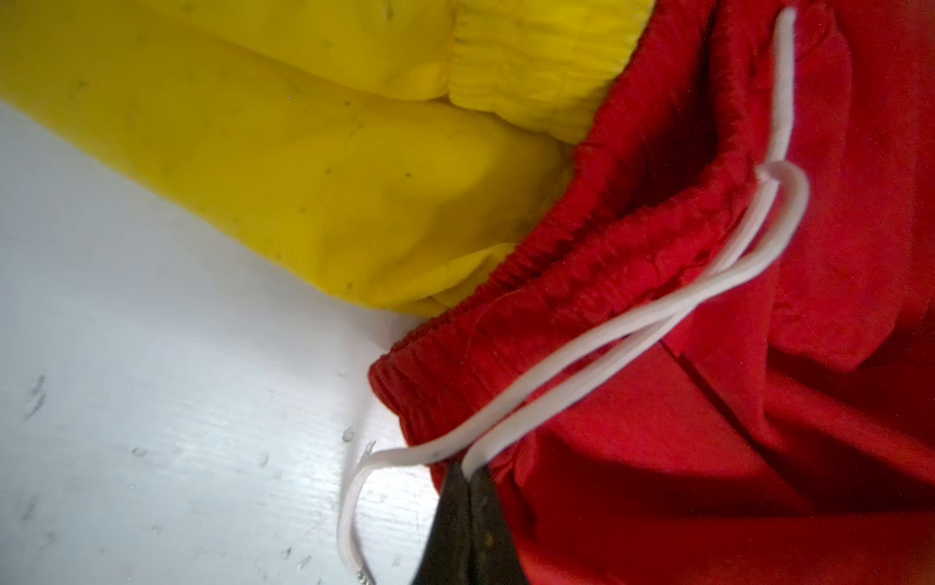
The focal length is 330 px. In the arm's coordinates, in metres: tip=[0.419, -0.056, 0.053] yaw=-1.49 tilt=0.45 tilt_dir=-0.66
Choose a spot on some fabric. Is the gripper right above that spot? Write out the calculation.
Fabric: pixel (225, 100)
Spot straight below the gripper: (429, 405)
Error right in the picture ≈ -0.056 m
Error up in the picture ≈ 0.094 m
Picture right, in the arm's axes = (cos(yaw), sin(yaw)) = (cos(-1.49), sin(-1.49)) = (0.081, -0.997)
Picture up, in the arm's axes = (-sin(yaw), cos(yaw)) = (0.997, 0.081)
Move = error right * picture right + error up * picture up = -0.056 * (0.081, -0.997) + 0.094 * (0.997, 0.081) = (0.089, 0.063) m
Goal = tip + move = (0.419, -0.056) + (0.089, 0.063) = (0.508, 0.007) m
Length of the move = sqrt(0.089^2 + 0.063^2) = 0.109 m
Lined up (within 0.02 m)? 0.109 >= 0.02, so no
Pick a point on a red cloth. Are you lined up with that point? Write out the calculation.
Red cloth: pixel (745, 464)
Spot straight below the gripper: (429, 405)
Error right in the picture ≈ 0.124 m
Error up in the picture ≈ -0.024 m
Picture right, in the arm's axes = (cos(yaw), sin(yaw)) = (cos(-1.49), sin(-1.49)) = (0.081, -0.997)
Picture up, in the arm's axes = (-sin(yaw), cos(yaw)) = (0.997, 0.081)
Move = error right * picture right + error up * picture up = 0.124 * (0.081, -0.997) + (-0.024) * (0.997, 0.081) = (-0.014, -0.126) m
Goal = tip + move = (0.419, -0.056) + (-0.014, -0.126) = (0.405, -0.182) m
Length of the move = sqrt((-0.014)^2 + (-0.126)^2) = 0.127 m
Lined up (within 0.02 m)? 0.127 >= 0.02, so no
